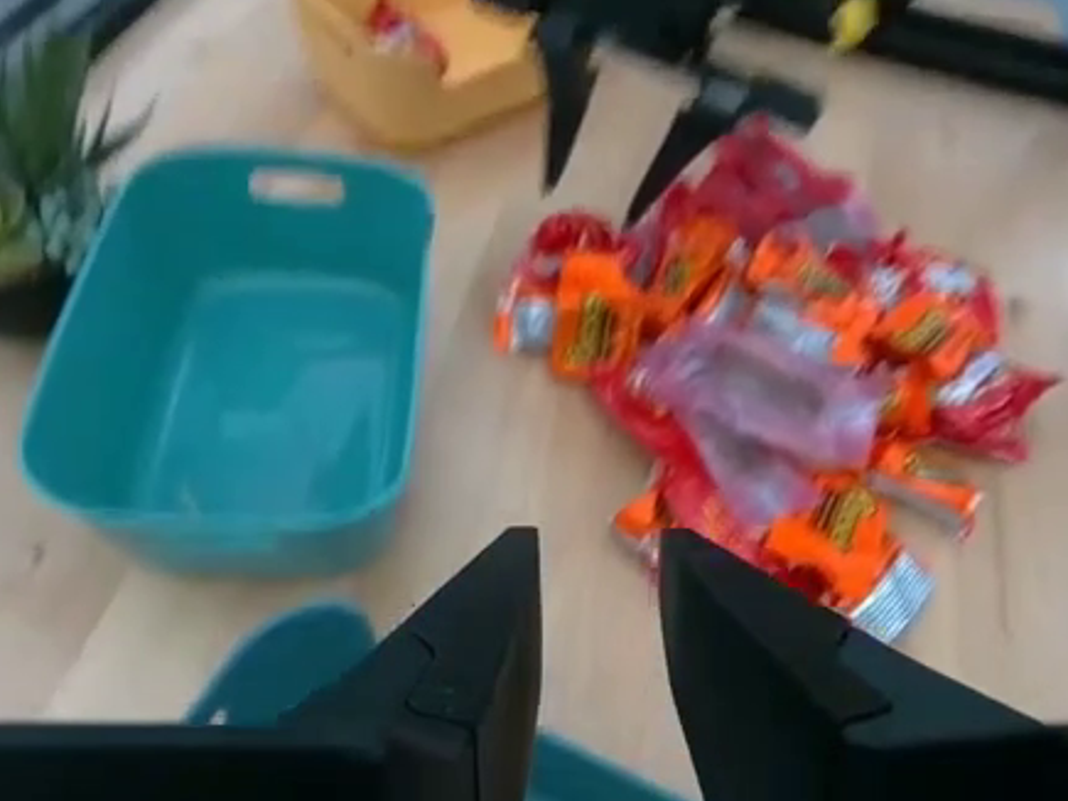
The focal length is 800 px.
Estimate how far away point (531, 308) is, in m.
0.437
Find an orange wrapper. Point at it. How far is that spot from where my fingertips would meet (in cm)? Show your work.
Where the fingertips would meet: pixel (613, 566), depth ≈ 11.0 cm
Orange wrapper: pixel (595, 337), depth ≈ 42.3 cm
Forward = object depth − fingertip depth = 42.3 − 11.0 = 31.3 cm
Right of the fingertips ≈ 1.9 cm
Down from the fingertips ≈ -6.6 cm
Total distance = √(forward² + right² + down²) = √(31.3² + 1.9² + (-6.6)²) = 32.0 cm
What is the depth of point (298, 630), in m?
0.272
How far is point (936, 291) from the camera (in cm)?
47.9
